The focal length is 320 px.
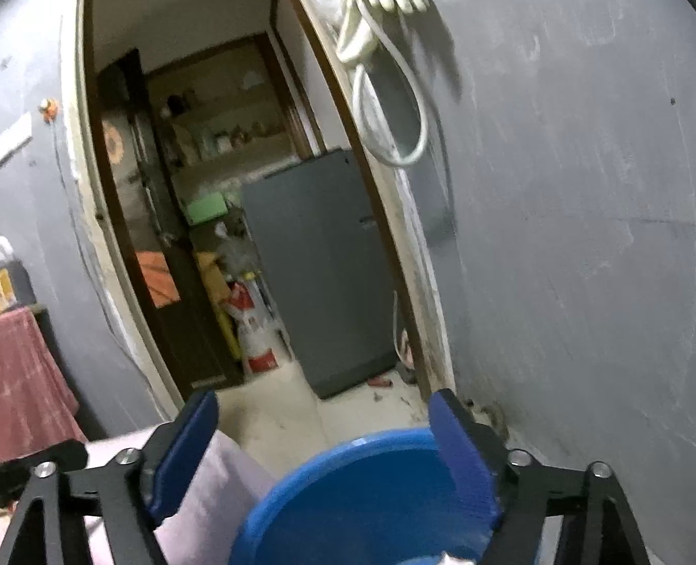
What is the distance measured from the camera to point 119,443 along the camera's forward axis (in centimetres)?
27.3

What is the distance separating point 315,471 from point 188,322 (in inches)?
52.83

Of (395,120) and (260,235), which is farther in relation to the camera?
(260,235)

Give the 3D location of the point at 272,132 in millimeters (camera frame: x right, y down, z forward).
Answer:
(-455, -961, 1816)

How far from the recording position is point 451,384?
33.26 inches

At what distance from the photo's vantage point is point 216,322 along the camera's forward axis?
1497mm

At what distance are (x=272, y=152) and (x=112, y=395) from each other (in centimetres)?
166.6

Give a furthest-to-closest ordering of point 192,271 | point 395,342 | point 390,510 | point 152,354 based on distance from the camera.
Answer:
point 192,271, point 395,342, point 152,354, point 390,510

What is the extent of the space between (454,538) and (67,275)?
0.945 metres

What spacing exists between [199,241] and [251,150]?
0.682m

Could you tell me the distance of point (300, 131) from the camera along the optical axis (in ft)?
5.836

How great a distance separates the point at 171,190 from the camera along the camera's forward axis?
1.365m

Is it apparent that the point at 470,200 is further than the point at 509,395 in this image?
No

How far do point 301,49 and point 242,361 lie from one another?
5.610 ft

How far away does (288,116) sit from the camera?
69.26 inches

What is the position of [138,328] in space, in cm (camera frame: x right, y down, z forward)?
(-49.7, 10.2, 63.2)

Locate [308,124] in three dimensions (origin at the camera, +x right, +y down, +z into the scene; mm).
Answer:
(-219, -957, 1740)

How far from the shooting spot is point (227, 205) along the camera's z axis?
1698 millimetres

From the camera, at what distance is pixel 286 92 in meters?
1.721

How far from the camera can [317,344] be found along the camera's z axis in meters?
1.122

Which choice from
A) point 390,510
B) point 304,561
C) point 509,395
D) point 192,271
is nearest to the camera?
point 304,561

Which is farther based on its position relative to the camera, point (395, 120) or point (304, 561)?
point (395, 120)

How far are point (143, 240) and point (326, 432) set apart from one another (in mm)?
1221
